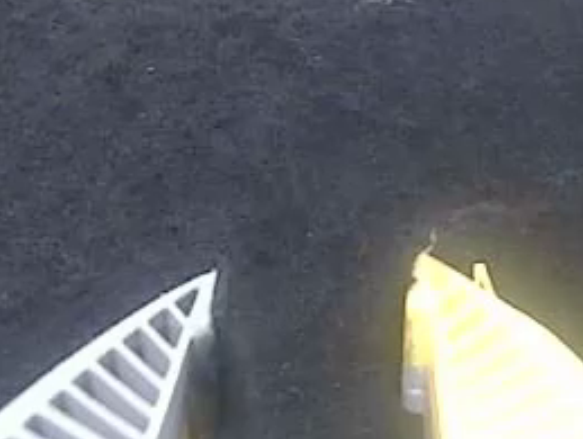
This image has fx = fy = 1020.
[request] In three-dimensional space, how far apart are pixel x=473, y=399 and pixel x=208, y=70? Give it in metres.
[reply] 0.163
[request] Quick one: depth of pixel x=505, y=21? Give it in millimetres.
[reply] 285
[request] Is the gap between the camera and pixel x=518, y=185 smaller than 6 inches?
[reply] No.
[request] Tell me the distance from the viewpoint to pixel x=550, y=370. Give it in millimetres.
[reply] 112
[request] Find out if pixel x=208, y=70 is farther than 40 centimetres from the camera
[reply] No.
